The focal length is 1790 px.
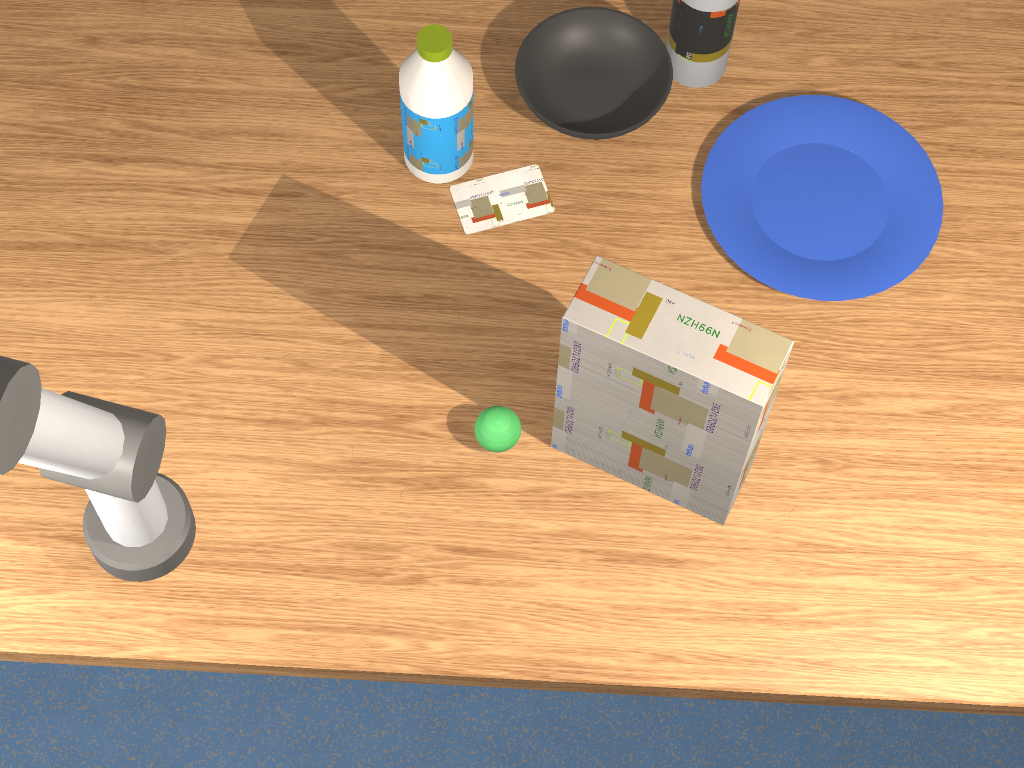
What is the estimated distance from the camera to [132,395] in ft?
5.077

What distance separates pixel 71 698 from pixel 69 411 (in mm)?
1263

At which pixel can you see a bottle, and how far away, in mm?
(437,108), 1540 mm

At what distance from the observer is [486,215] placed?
1.632 m

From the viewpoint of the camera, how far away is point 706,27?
161.5cm

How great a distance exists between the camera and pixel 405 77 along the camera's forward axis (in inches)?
60.62

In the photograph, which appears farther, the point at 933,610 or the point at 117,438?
the point at 933,610

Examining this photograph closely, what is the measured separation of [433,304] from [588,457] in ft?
0.672

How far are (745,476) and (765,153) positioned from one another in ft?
1.101

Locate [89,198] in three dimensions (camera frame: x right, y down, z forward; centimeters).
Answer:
(-38.7, -17.0, 163.4)

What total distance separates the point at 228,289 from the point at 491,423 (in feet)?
0.921

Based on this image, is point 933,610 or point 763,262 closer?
point 933,610

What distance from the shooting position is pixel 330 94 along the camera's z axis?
1.689m

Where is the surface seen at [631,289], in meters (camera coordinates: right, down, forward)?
(0.089, -0.070, 1.332)

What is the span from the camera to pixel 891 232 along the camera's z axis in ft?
5.328

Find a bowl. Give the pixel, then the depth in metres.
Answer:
[593,72], 1.700 metres

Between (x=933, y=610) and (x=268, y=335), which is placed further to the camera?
(x=268, y=335)

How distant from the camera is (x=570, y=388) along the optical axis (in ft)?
4.647

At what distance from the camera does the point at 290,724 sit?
7.665 feet
